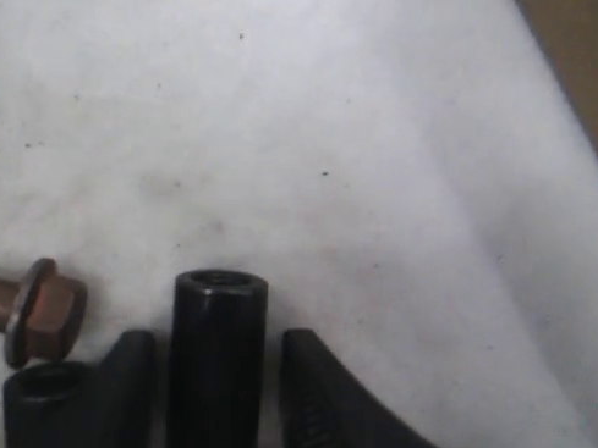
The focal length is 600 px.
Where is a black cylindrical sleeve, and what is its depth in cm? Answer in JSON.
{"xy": [217, 382], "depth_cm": 10.3}
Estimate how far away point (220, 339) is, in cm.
10.2
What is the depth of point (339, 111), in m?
0.118
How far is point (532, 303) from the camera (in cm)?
12.5
